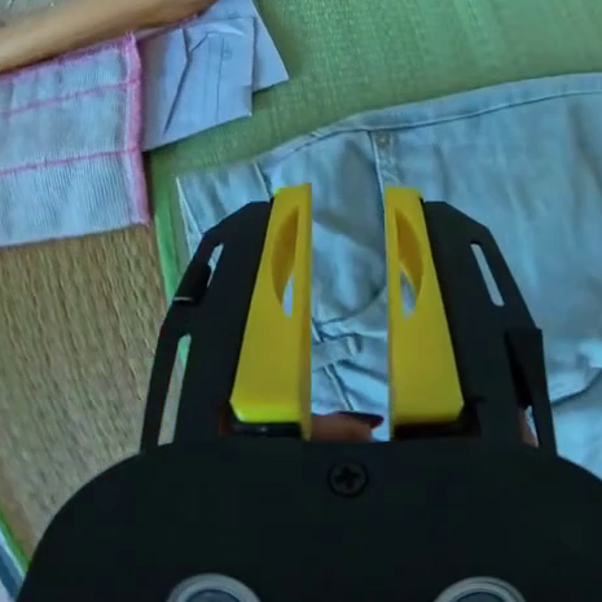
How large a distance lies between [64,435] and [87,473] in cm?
3.6

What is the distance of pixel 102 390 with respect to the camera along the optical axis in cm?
26.7

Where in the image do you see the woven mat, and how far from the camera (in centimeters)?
(447, 12), 24.7 centimeters

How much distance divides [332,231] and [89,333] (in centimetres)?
20.1

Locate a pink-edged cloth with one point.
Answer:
[20,159]

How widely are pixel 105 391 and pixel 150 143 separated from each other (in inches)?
7.65

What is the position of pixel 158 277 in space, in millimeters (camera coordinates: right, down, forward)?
(-106, -13, 262)

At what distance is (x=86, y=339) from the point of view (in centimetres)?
26.4

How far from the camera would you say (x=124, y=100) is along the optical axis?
23.9cm

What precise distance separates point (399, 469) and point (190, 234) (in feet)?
0.772

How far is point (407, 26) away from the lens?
249 mm

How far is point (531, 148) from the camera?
9.98 inches

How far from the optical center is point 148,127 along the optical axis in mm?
249

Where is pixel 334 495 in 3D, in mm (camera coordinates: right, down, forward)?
(4, 31, 54)

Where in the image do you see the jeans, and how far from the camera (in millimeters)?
(552, 219), 257 millimeters

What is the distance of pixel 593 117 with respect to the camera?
254 mm

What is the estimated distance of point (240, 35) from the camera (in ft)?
0.795

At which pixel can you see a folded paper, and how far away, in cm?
(207, 70), 24.6 cm
